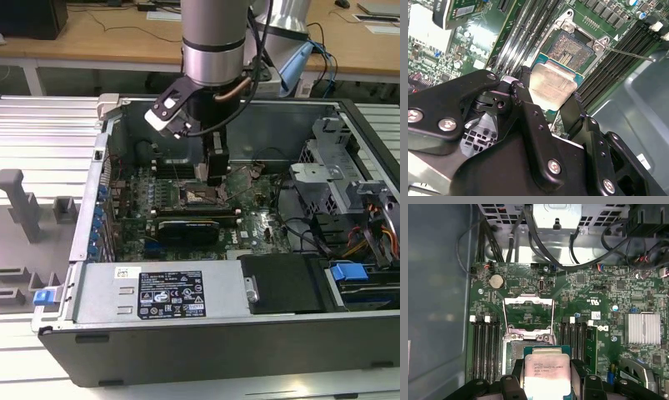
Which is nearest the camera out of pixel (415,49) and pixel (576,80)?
Pixel (576,80)

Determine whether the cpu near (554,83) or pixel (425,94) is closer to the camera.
Pixel (425,94)

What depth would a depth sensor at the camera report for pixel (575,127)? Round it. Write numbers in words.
Twelve centimetres

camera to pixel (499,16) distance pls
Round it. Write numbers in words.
Nineteen centimetres

